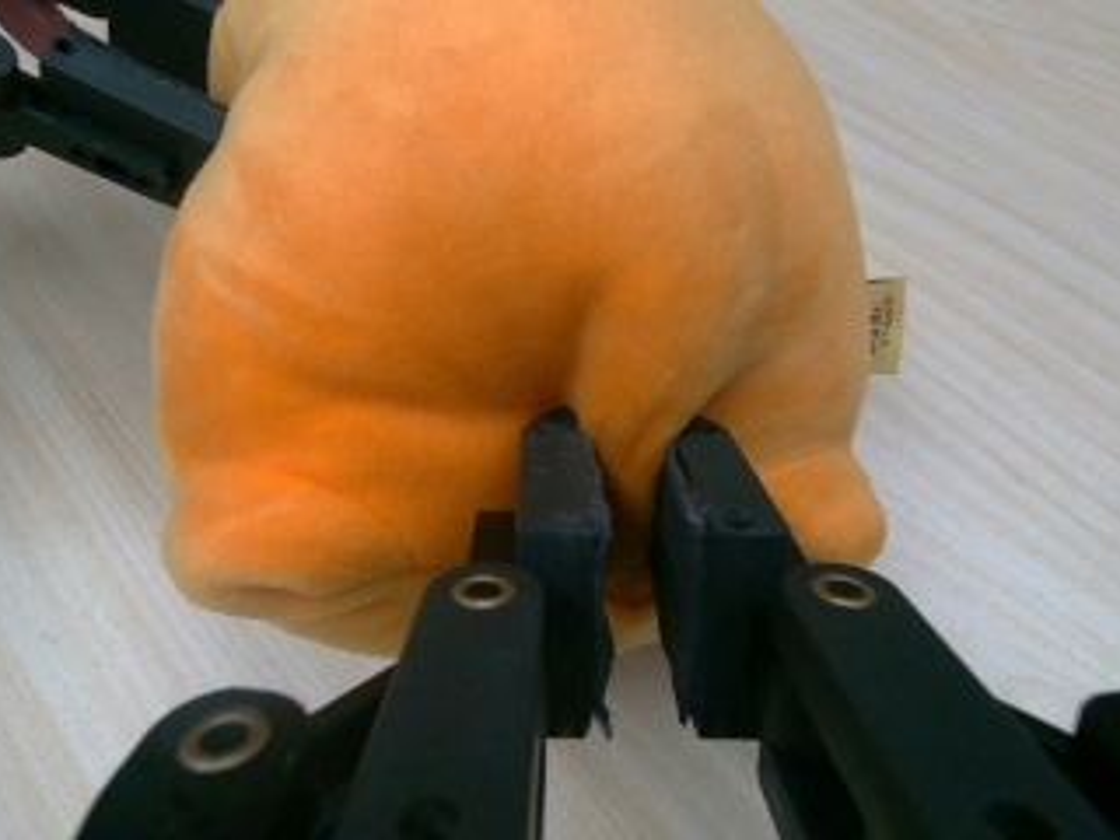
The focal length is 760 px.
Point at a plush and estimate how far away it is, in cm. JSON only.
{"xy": [519, 218], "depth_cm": 9.7}
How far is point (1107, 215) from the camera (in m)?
0.209
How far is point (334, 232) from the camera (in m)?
0.097
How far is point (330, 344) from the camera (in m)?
0.102
